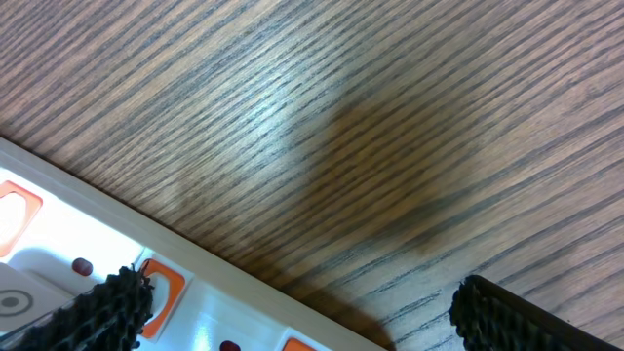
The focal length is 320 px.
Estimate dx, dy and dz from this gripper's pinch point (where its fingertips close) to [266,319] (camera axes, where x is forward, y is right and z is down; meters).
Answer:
(0.008, -0.014, 0.013)

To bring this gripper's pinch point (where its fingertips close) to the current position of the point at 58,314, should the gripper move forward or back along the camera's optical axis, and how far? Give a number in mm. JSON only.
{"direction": "back", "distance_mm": 28}

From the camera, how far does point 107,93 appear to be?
117 millimetres

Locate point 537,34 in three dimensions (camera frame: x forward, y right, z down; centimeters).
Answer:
(10.3, 7.5, -4.6)

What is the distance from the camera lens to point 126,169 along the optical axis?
121mm

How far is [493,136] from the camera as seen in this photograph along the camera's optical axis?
10.9cm

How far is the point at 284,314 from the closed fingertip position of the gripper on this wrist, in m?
0.021

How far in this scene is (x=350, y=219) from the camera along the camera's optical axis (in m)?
0.117

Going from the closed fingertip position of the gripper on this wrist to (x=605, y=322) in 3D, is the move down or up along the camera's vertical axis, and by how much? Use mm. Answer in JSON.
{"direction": "down", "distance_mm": 20}

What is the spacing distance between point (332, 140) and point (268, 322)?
0.065m

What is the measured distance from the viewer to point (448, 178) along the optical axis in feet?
0.368

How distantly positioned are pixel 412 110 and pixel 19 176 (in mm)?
136

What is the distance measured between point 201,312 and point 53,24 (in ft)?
0.383

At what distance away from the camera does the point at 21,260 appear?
101mm

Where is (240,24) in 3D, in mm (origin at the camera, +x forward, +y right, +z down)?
(110, -24, -52)

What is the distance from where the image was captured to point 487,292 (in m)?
0.083

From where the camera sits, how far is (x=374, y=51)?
0.108 meters

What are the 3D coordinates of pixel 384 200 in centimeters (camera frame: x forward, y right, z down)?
(11.5, 2.7, 1.0)

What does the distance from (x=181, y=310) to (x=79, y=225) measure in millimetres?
44

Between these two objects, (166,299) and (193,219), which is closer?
(166,299)

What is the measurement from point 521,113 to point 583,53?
0.026 m

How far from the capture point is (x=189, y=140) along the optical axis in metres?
0.118

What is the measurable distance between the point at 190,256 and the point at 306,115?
6.5cm
